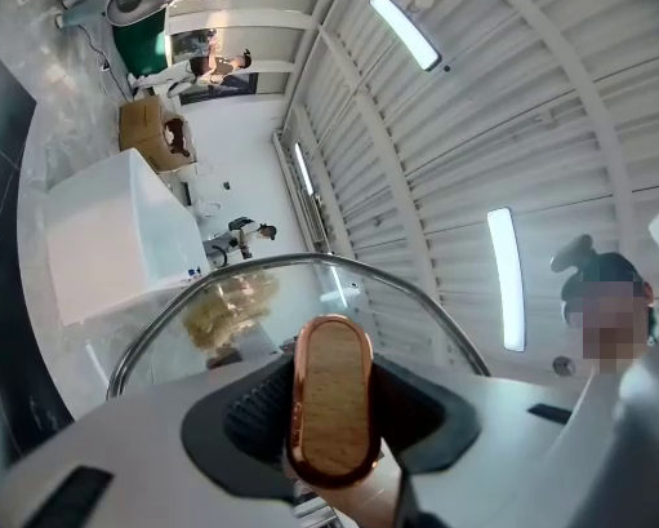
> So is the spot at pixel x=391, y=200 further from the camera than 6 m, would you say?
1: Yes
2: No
2
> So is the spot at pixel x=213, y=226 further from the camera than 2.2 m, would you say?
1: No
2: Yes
2
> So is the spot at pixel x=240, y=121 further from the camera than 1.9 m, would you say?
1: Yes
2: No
1
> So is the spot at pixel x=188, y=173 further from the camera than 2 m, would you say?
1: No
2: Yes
2
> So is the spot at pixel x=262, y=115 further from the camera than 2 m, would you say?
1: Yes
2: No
1
